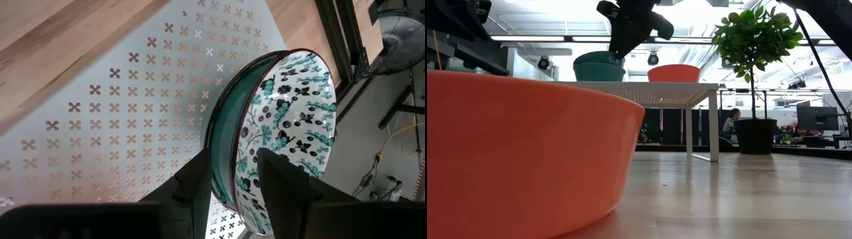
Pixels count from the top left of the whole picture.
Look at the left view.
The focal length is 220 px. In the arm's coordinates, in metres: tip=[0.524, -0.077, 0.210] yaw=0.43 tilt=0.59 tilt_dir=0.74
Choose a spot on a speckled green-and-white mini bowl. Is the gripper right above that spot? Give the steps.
Speckled green-and-white mini bowl: at (291, 113)
Going straight down, the gripper lands at: (179, 128)
Offset right in the picture: about 0.090 m
Offset up in the picture: about 0.008 m
Picture right, in the arm's axes = (cos(yaw), sin(yaw)) = (cos(0.43), sin(0.43)) = (0.909, 0.417)
Picture up, in the arm's axes = (-sin(yaw), cos(yaw)) = (-0.417, 0.909)
Move = offset right * picture right + offset up * picture up = 0.090 * (0.909, 0.417) + 0.008 * (-0.417, 0.909) = (0.078, 0.045) m
New position = tip + move = (0.524, -0.077) + (0.078, 0.045) = (0.602, -0.032) m
Length of the move = sqrt(0.078^2 + 0.045^2) = 0.090 m
Lined up (within 0.02 m)? 0.090 >= 0.02, so no
